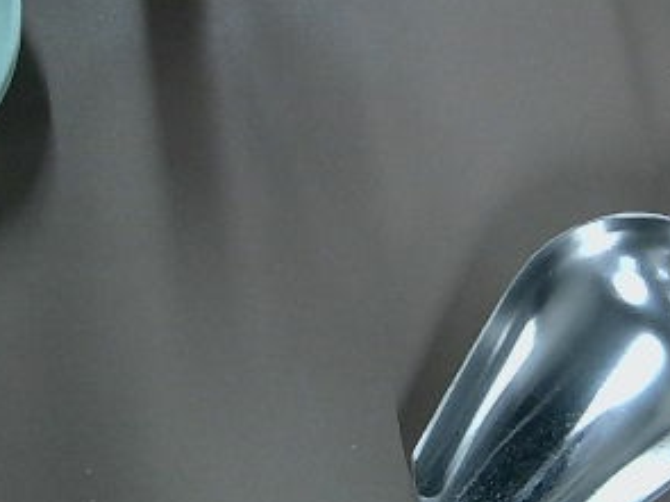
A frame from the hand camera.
The distance of pixel column 3, row 73 from the metal scoop at pixel column 605, row 394 is about 25 centimetres.
Pixel column 621, row 23 and pixel column 89, row 396 sit about 27 centimetres from each other.
The distance from pixel column 303, row 475 to pixel column 573, row 257 is 14 centimetres.
The camera sees the metal scoop at pixel column 605, row 394 at a depth of 41 centimetres.
